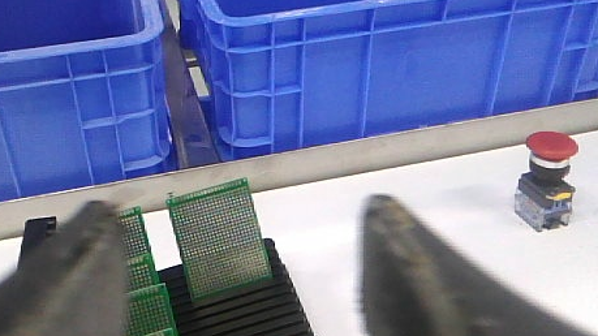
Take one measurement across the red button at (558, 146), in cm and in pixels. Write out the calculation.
Real size: about 3.8 cm
Edge pixels: (528, 146), (577, 146)
Size in the image = 577 - 528 = 49 px
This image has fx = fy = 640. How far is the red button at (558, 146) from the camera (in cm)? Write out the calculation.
Distance = focal length * real size / size in the image = 640 * 3.8 / 49 = 49.6 cm
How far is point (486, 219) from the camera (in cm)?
55.3
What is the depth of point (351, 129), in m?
0.628
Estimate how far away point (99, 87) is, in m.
0.533
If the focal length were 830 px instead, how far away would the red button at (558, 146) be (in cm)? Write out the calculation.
Distance = focal length * real size / size in the image = 830 * 3.8 / 49 = 64.4 cm
